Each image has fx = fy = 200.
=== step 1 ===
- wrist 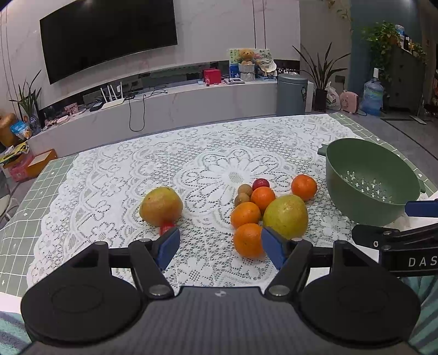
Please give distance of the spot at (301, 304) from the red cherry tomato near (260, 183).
Approximately 29.5 centimetres.
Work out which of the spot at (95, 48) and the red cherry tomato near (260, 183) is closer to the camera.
The red cherry tomato near (260, 183).
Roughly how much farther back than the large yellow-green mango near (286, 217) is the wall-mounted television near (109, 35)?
Approximately 89.9 centimetres.
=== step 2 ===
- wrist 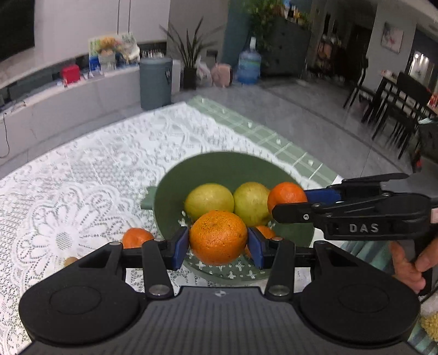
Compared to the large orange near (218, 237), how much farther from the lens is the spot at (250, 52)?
Approximately 186.1 centimetres.
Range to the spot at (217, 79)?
Approximately 199.2 centimetres.
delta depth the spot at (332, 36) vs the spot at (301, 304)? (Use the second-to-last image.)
Approximately 148.7 centimetres.
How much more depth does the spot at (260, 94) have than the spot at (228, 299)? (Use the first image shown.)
Approximately 154.6 centimetres.
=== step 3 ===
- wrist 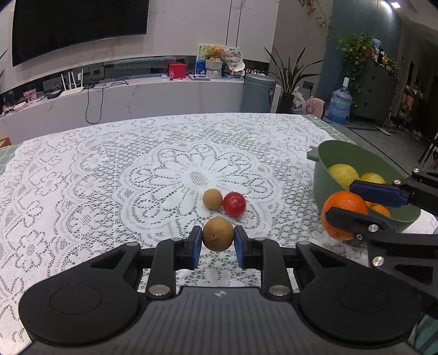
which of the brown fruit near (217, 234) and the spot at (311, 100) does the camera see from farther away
The spot at (311, 100).
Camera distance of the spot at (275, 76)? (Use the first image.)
Approximately 164.7 centimetres.
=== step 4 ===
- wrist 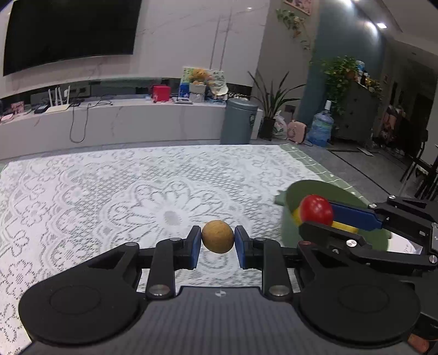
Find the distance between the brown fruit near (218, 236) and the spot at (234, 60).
Approximately 196.3 centimetres.
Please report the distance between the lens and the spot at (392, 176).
Approximately 209.1 centimetres.
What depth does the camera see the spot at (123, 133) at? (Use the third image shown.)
Approximately 42.6 centimetres.
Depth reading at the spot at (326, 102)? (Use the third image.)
Approximately 226.8 centimetres.
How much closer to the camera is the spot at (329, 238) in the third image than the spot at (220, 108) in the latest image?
139.3 centimetres.
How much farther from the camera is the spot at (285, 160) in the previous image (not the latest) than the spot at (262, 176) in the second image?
8.3 centimetres.
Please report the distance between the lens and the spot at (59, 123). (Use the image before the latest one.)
Approximately 115.8 centimetres.
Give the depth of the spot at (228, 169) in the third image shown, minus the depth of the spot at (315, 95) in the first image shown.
-140.6 centimetres.
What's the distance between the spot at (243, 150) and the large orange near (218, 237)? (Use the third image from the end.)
Approximately 34.2 centimetres.
